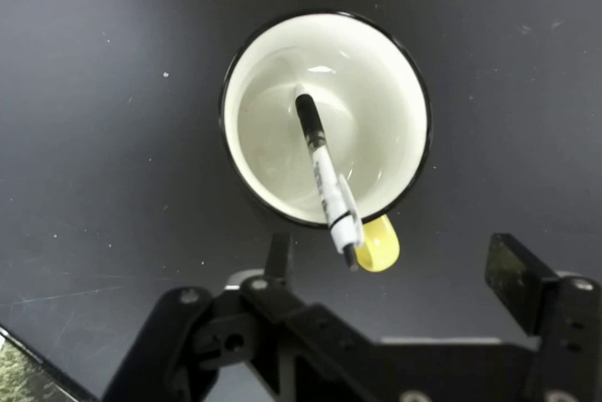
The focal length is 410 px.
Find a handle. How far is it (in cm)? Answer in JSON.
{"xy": [378, 253], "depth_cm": 19.8}
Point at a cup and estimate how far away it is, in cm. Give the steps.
Position in the image: (324, 51)
Endpoints: (280, 214), (391, 36)
Span in pixels = √((391 - 280)² + (214 - 36)²) = 210 px
Real span ≈ 9.3 cm
Depth = focal length · real span / span in pixels = 410 · 9.3 / 210 = 18.2 cm
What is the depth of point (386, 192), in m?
0.18
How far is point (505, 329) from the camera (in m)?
0.29
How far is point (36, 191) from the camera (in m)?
0.23
